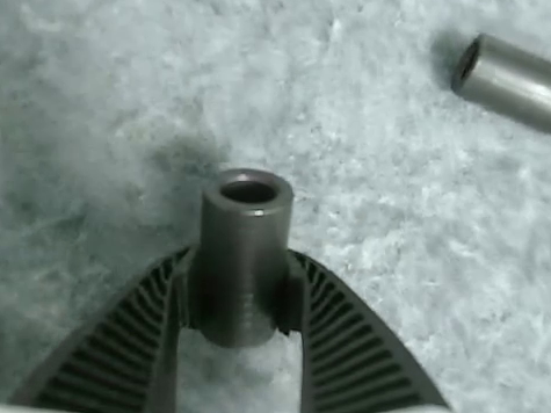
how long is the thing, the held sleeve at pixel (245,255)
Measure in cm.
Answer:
3.7
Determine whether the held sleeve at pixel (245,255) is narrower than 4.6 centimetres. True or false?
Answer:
true
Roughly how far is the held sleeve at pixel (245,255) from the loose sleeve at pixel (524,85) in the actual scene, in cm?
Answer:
9.1
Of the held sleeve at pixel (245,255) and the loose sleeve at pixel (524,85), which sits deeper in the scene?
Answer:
loose sleeve
